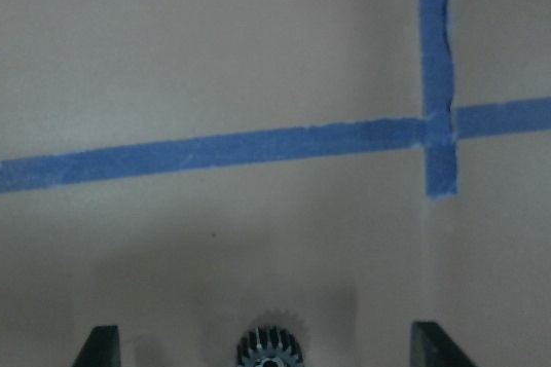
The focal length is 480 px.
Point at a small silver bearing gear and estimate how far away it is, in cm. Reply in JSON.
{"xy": [268, 356], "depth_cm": 14.7}
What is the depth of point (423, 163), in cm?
14.0
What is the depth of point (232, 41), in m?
0.13
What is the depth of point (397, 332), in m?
0.15
